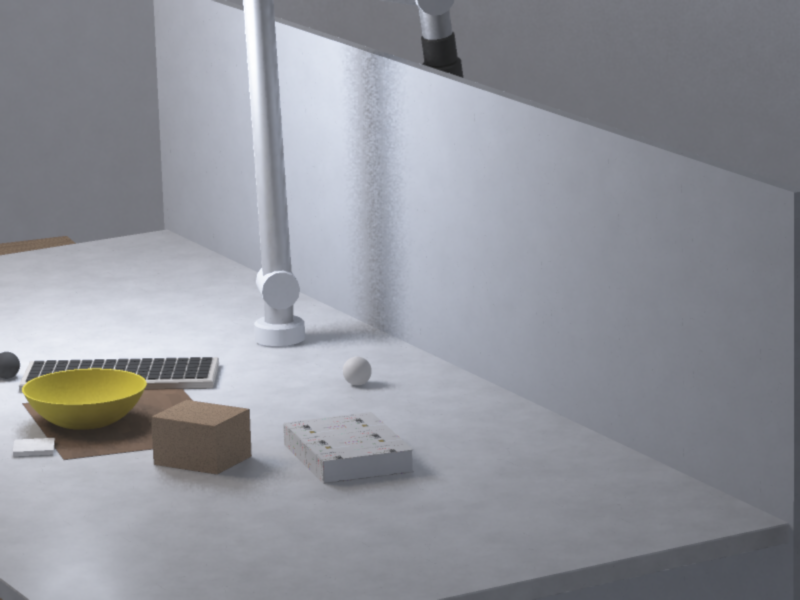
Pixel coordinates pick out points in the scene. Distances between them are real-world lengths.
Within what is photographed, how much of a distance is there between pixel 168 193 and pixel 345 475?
5.021ft

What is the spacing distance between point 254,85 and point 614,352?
0.826 meters

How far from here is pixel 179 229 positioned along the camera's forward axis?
6.270 meters

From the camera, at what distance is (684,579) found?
192.77 inches

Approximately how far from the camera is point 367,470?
487.4 cm

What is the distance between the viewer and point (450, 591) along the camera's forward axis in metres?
4.417

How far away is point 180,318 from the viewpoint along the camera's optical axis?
18.779ft

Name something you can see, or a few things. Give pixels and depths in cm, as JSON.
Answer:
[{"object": "book", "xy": [348, 447], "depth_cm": 490.4}, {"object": "box", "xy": [201, 437], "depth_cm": 490.7}]

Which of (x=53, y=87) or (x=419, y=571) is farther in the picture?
(x=53, y=87)

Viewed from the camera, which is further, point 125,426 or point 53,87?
point 53,87

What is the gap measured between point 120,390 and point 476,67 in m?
2.349

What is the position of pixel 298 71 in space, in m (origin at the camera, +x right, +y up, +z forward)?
(-0.169, 0.381, 5.741)

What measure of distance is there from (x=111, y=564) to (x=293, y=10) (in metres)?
3.162

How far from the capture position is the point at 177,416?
4940 millimetres

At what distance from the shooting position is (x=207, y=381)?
5.321m

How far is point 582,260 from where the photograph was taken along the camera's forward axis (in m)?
5.013

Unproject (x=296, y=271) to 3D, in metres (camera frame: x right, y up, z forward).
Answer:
(-0.176, 0.049, 5.864)

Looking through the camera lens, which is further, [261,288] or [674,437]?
[261,288]
